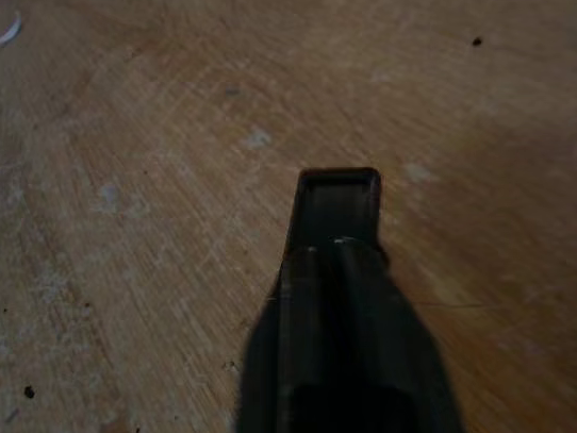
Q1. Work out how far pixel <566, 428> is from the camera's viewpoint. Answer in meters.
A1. About 0.080 m

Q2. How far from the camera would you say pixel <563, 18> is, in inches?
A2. About 5.1 in

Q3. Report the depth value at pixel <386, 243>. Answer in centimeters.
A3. About 12.5 cm

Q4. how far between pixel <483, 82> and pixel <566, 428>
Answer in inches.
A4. About 3.9 in

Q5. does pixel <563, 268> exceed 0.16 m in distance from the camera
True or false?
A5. False

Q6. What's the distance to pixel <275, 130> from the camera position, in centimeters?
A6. About 14.5 cm

